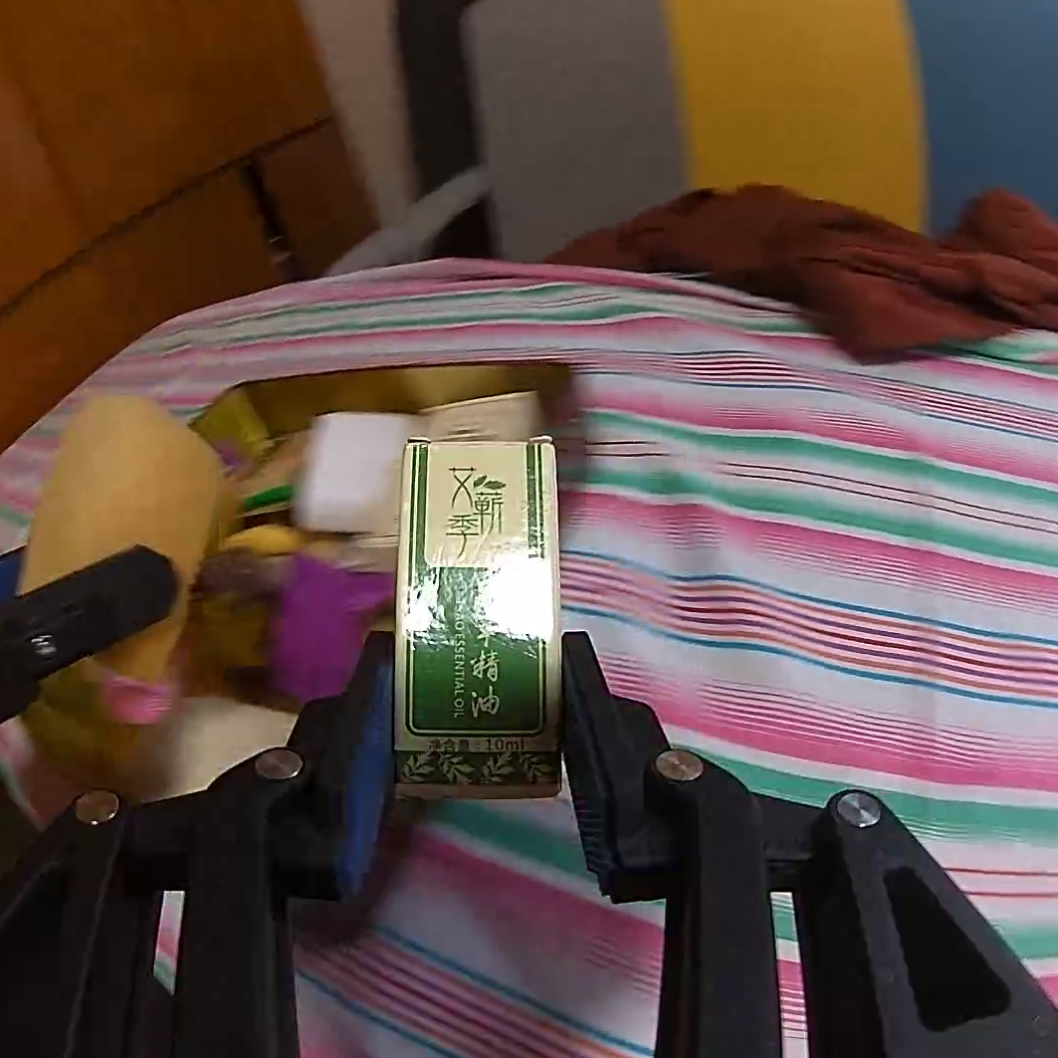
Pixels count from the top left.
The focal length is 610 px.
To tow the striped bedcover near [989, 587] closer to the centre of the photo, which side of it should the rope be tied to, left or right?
left
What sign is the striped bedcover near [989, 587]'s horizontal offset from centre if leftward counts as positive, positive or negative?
negative
